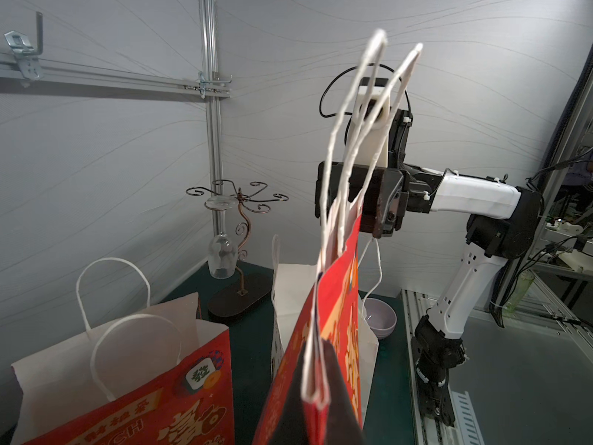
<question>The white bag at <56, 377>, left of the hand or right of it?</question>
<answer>Left</answer>
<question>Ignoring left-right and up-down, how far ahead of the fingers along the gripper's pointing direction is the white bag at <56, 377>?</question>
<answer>11.0 cm</answer>
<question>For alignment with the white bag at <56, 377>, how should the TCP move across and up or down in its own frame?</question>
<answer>29.1 cm left / 19.1 cm down</answer>
